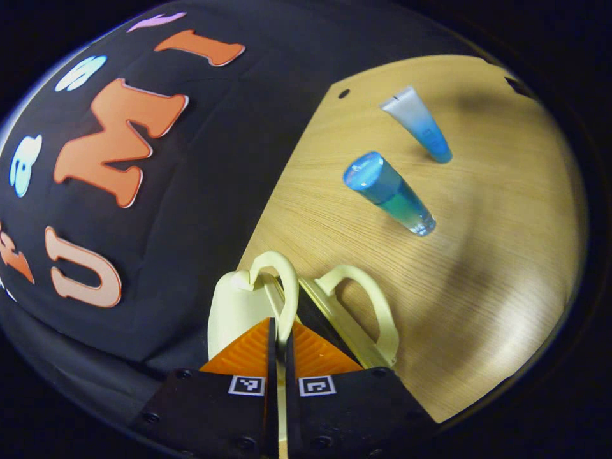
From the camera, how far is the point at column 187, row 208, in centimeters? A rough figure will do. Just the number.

50

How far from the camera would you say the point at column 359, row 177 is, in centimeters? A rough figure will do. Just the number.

15

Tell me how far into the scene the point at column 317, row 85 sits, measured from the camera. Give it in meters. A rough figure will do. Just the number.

0.56

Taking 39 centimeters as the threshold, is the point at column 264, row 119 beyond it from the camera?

yes

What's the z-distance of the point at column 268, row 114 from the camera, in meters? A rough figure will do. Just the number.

0.53

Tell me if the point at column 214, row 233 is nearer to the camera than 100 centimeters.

yes

